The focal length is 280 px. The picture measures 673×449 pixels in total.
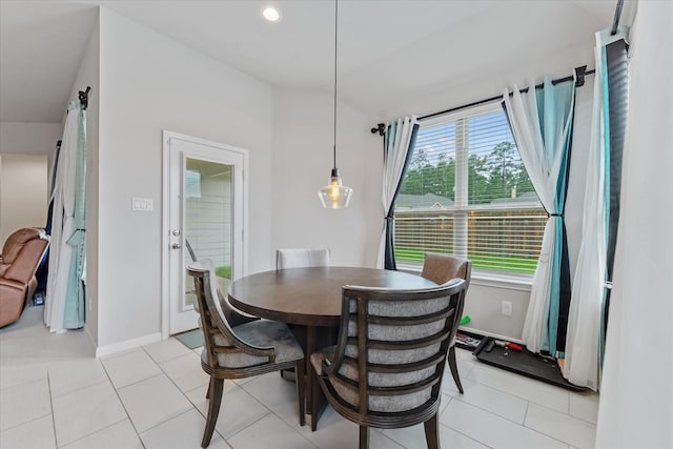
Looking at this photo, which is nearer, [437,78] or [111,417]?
[111,417]

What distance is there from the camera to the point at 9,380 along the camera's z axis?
6.65 ft

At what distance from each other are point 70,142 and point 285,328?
309 cm

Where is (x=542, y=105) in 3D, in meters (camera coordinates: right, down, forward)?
(1.87, -1.08, 2.58)

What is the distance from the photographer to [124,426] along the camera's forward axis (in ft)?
5.22

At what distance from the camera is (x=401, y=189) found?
366 cm

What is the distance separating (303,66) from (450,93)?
170cm

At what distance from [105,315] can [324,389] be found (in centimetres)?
222

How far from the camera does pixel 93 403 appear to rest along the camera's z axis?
1.79 m

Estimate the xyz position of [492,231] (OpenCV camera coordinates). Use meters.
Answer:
(1.63, 0.08, 2.95)

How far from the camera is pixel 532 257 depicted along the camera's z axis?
2.70m

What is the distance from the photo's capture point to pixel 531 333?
8.04ft

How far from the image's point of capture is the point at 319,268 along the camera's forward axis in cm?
256

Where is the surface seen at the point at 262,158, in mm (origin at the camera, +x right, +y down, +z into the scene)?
(-951, -850, 3631)

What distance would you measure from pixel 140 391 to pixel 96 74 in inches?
103

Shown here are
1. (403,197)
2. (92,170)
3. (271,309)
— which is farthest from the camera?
(403,197)

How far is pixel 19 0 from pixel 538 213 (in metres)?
4.78

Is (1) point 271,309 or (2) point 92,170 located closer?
(1) point 271,309

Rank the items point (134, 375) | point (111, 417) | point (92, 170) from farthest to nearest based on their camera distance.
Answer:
1. point (92, 170)
2. point (134, 375)
3. point (111, 417)

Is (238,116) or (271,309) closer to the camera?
(271,309)

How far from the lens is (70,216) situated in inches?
114

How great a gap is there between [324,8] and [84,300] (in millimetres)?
3701

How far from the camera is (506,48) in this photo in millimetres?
2562
